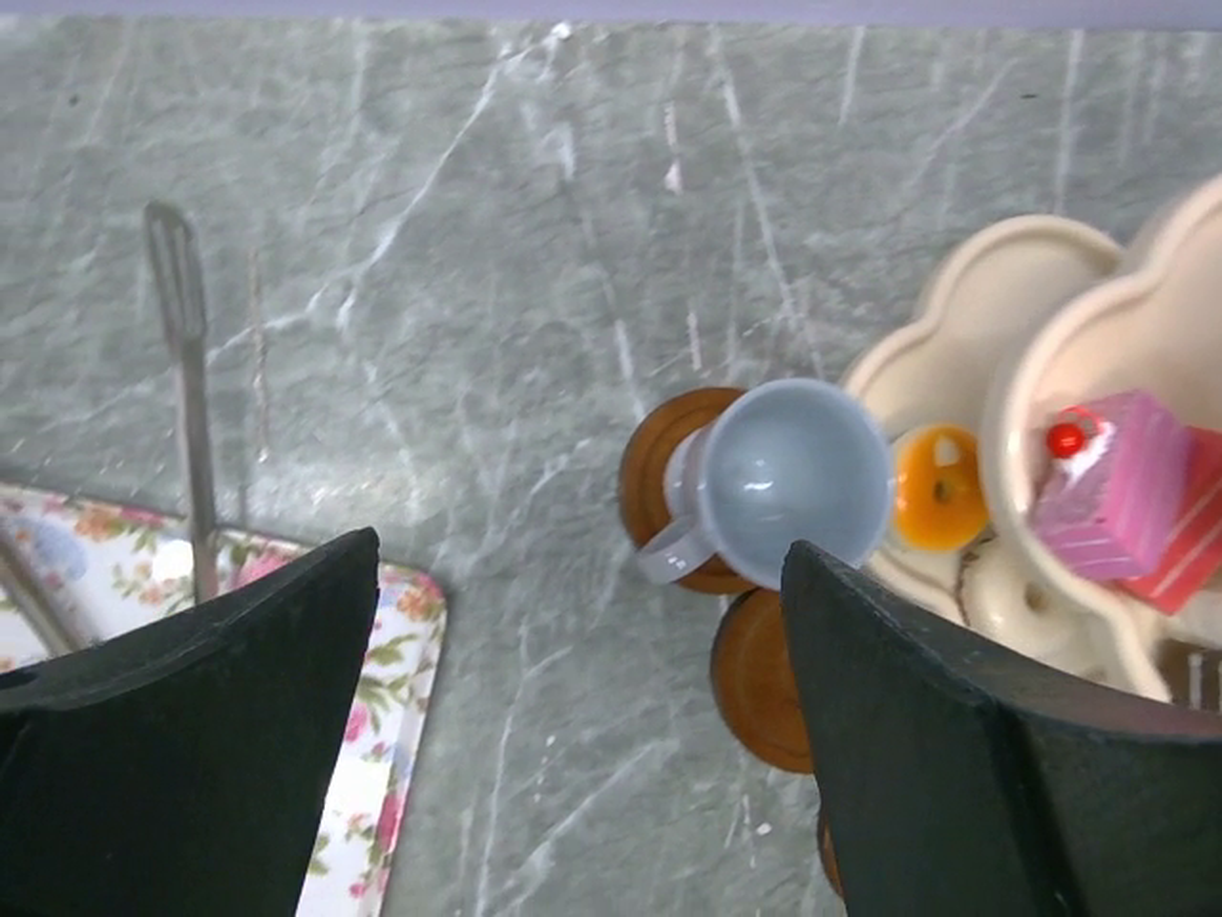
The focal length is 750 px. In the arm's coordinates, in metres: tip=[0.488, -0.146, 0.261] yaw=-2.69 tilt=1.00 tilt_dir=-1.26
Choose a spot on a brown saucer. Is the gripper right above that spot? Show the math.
Brown saucer: pixel (753, 677)
Going straight down, the gripper lands at: (502, 545)
Error right in the picture ≈ 0.134 m
Error up in the picture ≈ -0.068 m
Picture right, in the arm's axes = (cos(yaw), sin(yaw)) = (cos(-2.69), sin(-2.69)) = (-0.900, -0.436)
Picture up, in the arm's axes = (-sin(yaw), cos(yaw)) = (0.436, -0.900)
Move = error right * picture right + error up * picture up = 0.134 * (-0.900, -0.436) + (-0.068) * (0.436, -0.900) = (-0.150, 0.003) m
Goal = tip + move = (0.488, -0.146) + (-0.150, 0.003) = (0.338, -0.143) m
Distance to move = sqrt((-0.150)^2 + 0.003^2) = 0.150 m
Lined up (within 0.02 m)? 0.150 >= 0.02, so no
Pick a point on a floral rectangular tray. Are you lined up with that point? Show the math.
Floral rectangular tray: pixel (117, 562)
Going straight down, the gripper lands at: (502, 545)
Error right in the picture ≈ -0.179 m
Error up in the picture ≈ -0.009 m
Picture right, in the arm's axes = (cos(yaw), sin(yaw)) = (cos(-2.69), sin(-2.69)) = (-0.900, -0.436)
Picture up, in the arm's axes = (-sin(yaw), cos(yaw)) = (0.436, -0.900)
Move = error right * picture right + error up * picture up = -0.179 * (-0.900, -0.436) + (-0.009) * (0.436, -0.900) = (0.157, 0.086) m
Goal = tip + move = (0.488, -0.146) + (0.157, 0.086) = (0.645, -0.060) m
Distance to move = sqrt(0.157^2 + 0.086^2) = 0.179 m
Lined up (within 0.02 m)? 0.179 >= 0.02, so no
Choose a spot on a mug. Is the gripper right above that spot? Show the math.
Mug: pixel (791, 467)
Going straight down, the gripper lands at: (502, 545)
Error right in the picture ≈ 0.135 m
Error up in the picture ≈ 0.039 m
Picture right, in the arm's axes = (cos(yaw), sin(yaw)) = (cos(-2.69), sin(-2.69)) = (-0.900, -0.436)
Picture up, in the arm's axes = (-sin(yaw), cos(yaw)) = (0.436, -0.900)
Move = error right * picture right + error up * picture up = 0.135 * (-0.900, -0.436) + 0.039 * (0.436, -0.900) = (-0.104, -0.094) m
Goal = tip + move = (0.488, -0.146) + (-0.104, -0.094) = (0.384, -0.240) m
Distance to move = sqrt((-0.104)^2 + (-0.094)^2) = 0.140 m
Lined up (within 0.02 m)? 0.140 >= 0.02, so no
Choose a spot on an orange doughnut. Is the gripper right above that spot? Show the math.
Orange doughnut: pixel (940, 495)
Going straight down, the gripper lands at: (502, 545)
Error right in the picture ≈ 0.224 m
Error up in the picture ≈ 0.028 m
Picture right, in the arm's axes = (cos(yaw), sin(yaw)) = (cos(-2.69), sin(-2.69)) = (-0.900, -0.436)
Picture up, in the arm's axes = (-sin(yaw), cos(yaw)) = (0.436, -0.900)
Move = error right * picture right + error up * picture up = 0.224 * (-0.900, -0.436) + 0.028 * (0.436, -0.900) = (-0.189, -0.123) m
Goal = tip + move = (0.488, -0.146) + (-0.189, -0.123) = (0.299, -0.269) m
Distance to move = sqrt((-0.189)^2 + (-0.123)^2) = 0.225 m
Lined up (within 0.02 m)? 0.225 >= 0.02, so no
